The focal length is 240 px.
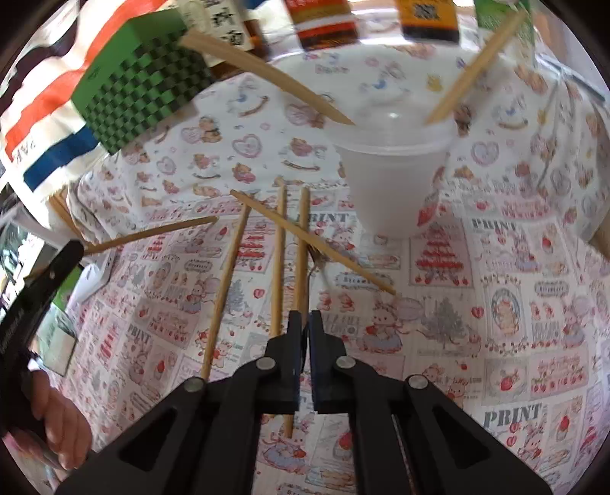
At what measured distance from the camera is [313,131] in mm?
209

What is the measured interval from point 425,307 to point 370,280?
0.047 m

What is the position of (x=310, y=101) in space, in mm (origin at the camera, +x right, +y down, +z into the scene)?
(5, -101, 127)

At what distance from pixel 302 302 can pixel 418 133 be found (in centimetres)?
14.1

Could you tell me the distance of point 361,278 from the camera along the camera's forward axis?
0.176 meters

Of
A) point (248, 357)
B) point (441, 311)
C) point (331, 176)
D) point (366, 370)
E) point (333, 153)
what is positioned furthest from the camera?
point (331, 176)

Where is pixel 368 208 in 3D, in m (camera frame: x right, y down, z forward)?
(0.051, -0.039, 0.178)

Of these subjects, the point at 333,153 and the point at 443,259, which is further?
the point at 333,153

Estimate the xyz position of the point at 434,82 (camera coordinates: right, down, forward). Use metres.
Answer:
(0.112, -0.149, 0.133)

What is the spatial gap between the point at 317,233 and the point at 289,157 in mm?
97

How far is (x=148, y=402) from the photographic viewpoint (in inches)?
6.00

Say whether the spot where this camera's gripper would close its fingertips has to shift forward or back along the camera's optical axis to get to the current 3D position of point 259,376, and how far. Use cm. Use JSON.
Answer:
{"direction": "back", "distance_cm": 5.8}

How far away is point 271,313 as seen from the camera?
0.178m

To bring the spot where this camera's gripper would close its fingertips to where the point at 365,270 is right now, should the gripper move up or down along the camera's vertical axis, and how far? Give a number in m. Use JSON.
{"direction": "up", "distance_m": 0.026}

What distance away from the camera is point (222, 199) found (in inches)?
12.00

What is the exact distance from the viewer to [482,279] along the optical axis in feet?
0.463

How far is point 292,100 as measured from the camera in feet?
0.598

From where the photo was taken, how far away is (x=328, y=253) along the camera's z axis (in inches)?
7.51

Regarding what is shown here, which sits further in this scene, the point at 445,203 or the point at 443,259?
the point at 445,203

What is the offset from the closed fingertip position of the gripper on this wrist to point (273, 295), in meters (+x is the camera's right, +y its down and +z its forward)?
(-0.025, -0.005, 0.058)

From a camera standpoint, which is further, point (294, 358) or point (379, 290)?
point (379, 290)

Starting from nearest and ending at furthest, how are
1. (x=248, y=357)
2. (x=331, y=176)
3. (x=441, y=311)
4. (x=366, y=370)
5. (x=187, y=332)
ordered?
1. (x=366, y=370)
2. (x=441, y=311)
3. (x=248, y=357)
4. (x=187, y=332)
5. (x=331, y=176)

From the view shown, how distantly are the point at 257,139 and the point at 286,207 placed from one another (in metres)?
0.083

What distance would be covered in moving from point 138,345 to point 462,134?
0.402m

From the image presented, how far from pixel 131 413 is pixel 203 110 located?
0.327 metres

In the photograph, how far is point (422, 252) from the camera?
172mm

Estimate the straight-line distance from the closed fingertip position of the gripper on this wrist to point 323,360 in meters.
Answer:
0.047
